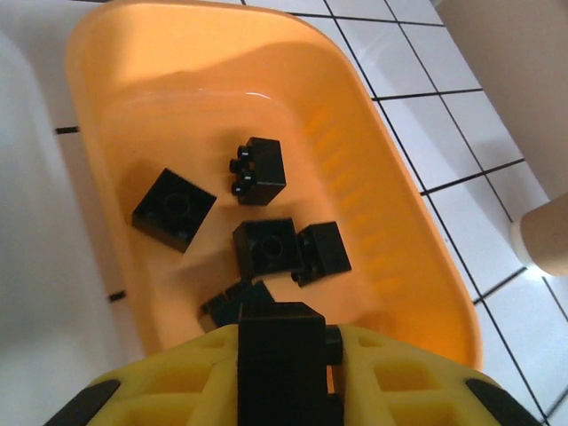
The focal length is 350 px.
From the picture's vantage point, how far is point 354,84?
22.2 centimetres

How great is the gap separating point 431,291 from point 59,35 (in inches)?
10.85

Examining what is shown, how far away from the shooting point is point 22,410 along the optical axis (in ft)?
0.48

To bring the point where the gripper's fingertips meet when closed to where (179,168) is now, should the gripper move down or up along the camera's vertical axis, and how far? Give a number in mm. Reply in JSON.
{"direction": "up", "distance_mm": 63}

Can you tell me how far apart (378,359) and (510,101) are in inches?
20.64

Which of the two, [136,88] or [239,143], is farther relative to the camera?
[239,143]

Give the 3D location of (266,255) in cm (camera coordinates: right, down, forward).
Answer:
(-0.9, 2.2, 19.4)

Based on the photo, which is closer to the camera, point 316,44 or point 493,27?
point 316,44

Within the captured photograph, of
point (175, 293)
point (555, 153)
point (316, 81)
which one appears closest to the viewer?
point (175, 293)

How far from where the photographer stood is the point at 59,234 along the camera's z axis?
0.17 meters

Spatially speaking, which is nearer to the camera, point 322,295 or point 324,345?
point 324,345

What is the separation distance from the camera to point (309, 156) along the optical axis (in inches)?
10.28

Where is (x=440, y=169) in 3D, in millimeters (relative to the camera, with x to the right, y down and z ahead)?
(151, -43, 334)

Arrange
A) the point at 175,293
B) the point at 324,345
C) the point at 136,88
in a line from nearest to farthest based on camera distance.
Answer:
the point at 324,345 → the point at 175,293 → the point at 136,88

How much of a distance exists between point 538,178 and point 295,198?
393 millimetres

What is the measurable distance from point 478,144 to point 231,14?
1.009 ft

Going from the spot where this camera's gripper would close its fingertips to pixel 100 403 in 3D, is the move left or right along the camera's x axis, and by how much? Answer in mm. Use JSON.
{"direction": "left", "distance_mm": 31}

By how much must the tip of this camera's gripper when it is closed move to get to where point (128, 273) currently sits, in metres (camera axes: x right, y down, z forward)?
(-0.056, -0.013, 0.030)

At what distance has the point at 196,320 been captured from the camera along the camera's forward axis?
0.611ft

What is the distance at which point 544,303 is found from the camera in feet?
1.07

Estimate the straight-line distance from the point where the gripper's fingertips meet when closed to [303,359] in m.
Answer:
0.02

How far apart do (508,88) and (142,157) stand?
19.20 inches

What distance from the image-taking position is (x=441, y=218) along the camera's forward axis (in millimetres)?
309

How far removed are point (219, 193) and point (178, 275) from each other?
58mm

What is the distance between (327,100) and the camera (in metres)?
0.24

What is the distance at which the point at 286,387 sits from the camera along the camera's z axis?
73 mm

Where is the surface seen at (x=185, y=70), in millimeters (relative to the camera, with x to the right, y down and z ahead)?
(-61, -91, 219)
